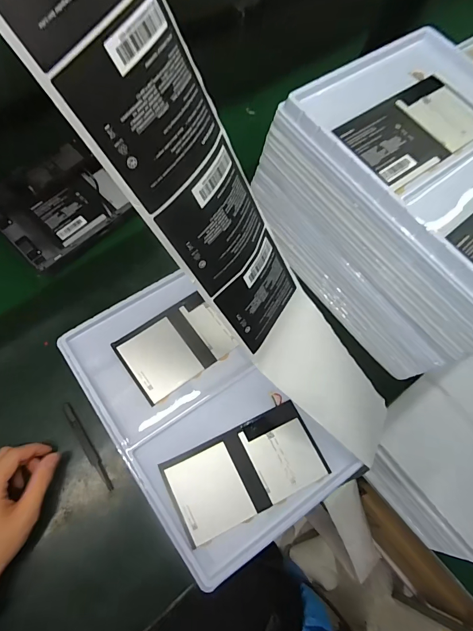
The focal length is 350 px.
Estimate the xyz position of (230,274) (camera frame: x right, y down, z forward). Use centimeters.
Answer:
(-0.8, -3.0, 27.3)

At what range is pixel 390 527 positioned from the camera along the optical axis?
2.781 ft

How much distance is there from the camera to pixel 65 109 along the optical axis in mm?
167

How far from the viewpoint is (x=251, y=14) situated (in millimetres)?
746

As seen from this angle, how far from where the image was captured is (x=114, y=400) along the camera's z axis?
1.257 feet

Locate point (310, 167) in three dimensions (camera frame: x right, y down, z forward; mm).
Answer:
(76, -161, 419)

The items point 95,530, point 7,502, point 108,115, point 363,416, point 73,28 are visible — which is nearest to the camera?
point 73,28

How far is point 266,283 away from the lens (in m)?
0.308

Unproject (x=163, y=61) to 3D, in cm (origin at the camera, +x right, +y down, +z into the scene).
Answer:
(-4.1, -13.3, 19.1)

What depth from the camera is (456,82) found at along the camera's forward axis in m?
0.466

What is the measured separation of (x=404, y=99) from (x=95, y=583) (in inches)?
24.53

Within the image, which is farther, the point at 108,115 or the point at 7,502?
the point at 7,502

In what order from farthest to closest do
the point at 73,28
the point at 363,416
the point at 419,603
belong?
the point at 419,603 → the point at 363,416 → the point at 73,28

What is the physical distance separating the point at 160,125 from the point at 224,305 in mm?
133

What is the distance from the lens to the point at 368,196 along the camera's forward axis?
1.261 feet

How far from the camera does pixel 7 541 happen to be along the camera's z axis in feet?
0.953

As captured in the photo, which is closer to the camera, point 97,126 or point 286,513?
point 97,126

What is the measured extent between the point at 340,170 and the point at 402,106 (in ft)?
0.373

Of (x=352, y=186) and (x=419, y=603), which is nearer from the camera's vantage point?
(x=352, y=186)

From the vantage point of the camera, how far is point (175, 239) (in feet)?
0.756

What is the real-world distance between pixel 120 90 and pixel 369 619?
1.296m

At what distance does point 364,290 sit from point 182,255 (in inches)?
11.31
